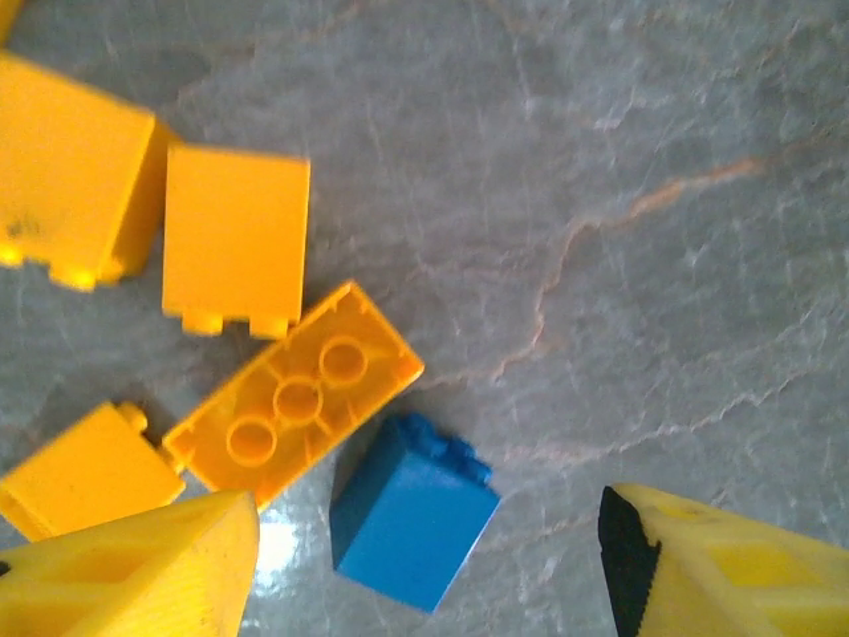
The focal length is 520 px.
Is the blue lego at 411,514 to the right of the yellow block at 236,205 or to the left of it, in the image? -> right
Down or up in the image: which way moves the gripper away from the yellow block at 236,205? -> down
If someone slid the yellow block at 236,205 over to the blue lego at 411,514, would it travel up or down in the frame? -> down
